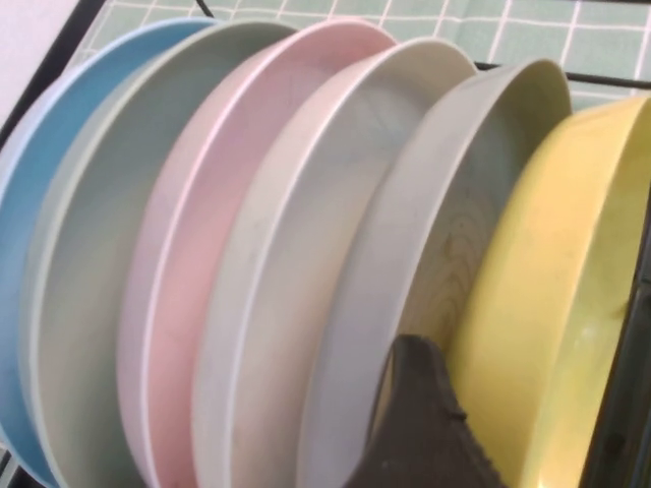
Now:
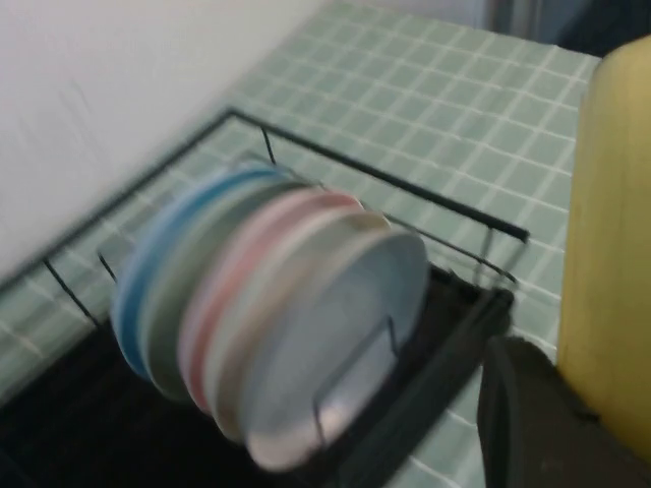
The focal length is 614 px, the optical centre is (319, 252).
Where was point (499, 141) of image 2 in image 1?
out of view
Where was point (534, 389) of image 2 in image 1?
on the gripper
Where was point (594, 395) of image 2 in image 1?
on the gripper
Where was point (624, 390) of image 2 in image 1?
on the gripper
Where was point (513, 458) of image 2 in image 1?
on the gripper
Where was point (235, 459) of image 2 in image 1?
out of view
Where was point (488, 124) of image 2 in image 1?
out of view
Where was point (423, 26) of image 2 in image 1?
out of view
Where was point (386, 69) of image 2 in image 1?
out of view
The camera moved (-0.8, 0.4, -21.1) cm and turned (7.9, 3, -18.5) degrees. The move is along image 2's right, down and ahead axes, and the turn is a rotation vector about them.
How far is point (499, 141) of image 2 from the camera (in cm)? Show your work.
Match in image 1: out of view, so can't triangulate
Estimated depth ~ 63.0 cm
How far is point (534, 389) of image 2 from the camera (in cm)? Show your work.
Match in image 1: it moves with the camera, so can't triangulate
Estimated depth ~ 9.0 cm
